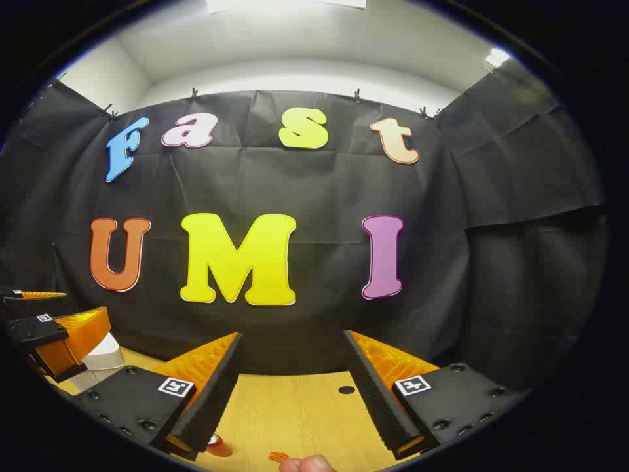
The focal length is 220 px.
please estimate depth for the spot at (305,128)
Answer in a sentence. Along the camera's viewing axis, the spot at (305,128) is 0.724 meters out.
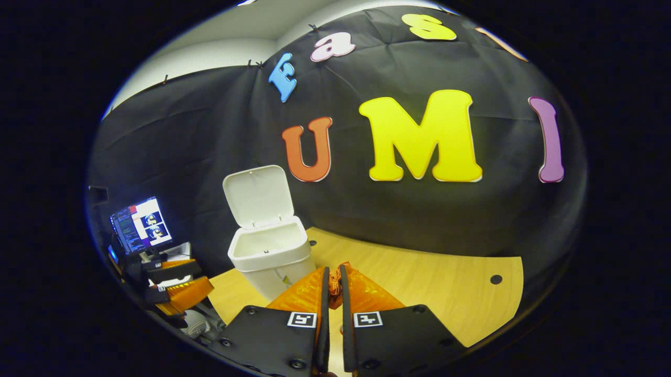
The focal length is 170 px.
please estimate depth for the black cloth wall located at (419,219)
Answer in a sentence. Along the camera's viewing axis, the black cloth wall located at (419,219) is 0.506 meters out.
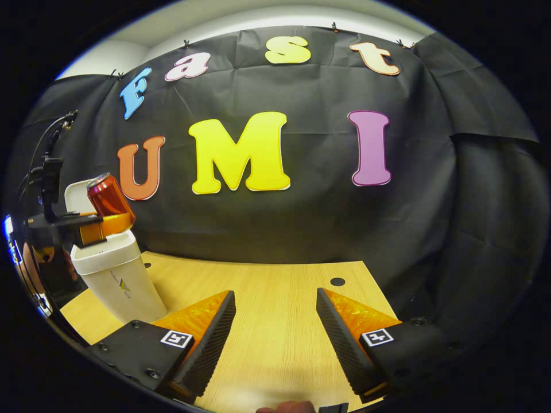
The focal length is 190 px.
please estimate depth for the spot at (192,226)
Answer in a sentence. Along the camera's viewing axis, the spot at (192,226) is 0.667 meters out.
